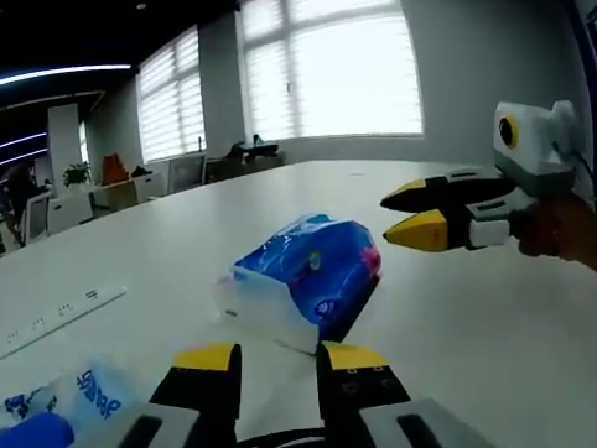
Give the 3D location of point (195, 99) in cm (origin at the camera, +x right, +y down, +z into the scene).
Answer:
(-127.5, -155.5, 282.5)

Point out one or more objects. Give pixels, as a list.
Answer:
- white power strip [41, 321]
- flat blue packet [31, 433]

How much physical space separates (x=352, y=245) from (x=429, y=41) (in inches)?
83.78

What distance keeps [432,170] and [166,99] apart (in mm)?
3559

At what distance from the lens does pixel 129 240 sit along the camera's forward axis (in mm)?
441

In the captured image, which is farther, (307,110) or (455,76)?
(307,110)

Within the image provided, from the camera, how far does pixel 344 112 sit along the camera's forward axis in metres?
2.065

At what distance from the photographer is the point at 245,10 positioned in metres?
2.158

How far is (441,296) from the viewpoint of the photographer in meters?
0.213

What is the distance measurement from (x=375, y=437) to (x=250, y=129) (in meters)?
2.743

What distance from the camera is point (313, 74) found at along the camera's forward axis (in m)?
2.081

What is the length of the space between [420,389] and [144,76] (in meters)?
4.764

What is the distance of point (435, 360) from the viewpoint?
0.144 m

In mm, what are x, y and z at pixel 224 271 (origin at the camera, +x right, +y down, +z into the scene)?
(-87, 57, 300)

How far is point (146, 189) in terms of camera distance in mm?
2620

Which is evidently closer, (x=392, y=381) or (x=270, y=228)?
(x=392, y=381)

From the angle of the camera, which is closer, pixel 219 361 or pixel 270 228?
pixel 219 361

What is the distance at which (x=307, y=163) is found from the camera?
1615 mm
